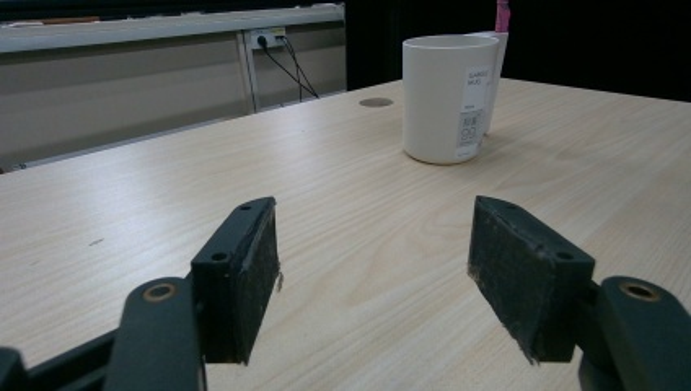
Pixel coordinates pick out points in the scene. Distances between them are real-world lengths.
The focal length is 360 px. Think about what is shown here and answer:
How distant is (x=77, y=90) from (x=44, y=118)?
0.137m

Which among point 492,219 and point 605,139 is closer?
point 492,219

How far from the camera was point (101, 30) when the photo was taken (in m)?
1.169

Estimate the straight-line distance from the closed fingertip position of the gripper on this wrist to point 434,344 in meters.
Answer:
0.074

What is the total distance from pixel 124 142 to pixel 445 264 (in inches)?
58.46

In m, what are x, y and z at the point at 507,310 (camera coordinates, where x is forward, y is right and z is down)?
(0.083, 0.038, 0.027)

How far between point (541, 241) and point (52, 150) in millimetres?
1572

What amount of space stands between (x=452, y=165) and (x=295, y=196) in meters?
0.137

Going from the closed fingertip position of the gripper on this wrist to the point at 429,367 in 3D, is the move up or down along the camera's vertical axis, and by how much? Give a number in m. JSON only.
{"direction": "down", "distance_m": 0.062}

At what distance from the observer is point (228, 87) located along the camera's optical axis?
5.032ft

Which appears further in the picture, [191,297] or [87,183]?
[87,183]

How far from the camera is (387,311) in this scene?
0.168 metres

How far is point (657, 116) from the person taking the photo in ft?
1.277

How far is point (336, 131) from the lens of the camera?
39.6 cm

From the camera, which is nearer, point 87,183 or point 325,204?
point 325,204

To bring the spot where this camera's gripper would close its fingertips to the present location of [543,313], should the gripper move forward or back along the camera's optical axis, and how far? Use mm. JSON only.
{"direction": "back", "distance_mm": 45}

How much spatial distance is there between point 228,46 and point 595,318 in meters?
1.638

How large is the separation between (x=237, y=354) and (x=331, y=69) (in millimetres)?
1819

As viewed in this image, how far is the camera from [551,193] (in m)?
0.258

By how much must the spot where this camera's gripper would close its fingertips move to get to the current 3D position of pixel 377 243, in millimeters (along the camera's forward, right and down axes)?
(101, 10, 22)

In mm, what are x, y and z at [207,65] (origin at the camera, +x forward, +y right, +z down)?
(1444, -565, -532)

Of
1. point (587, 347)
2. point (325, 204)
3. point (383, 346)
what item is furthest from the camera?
point (325, 204)

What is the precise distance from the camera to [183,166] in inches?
13.00

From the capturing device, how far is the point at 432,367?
0.142m

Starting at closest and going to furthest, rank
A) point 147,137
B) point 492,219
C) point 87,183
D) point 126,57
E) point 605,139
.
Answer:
1. point 492,219
2. point 87,183
3. point 605,139
4. point 126,57
5. point 147,137

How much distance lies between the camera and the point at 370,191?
27.2 cm

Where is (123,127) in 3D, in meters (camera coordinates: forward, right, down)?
(1.331, -0.843, -0.257)
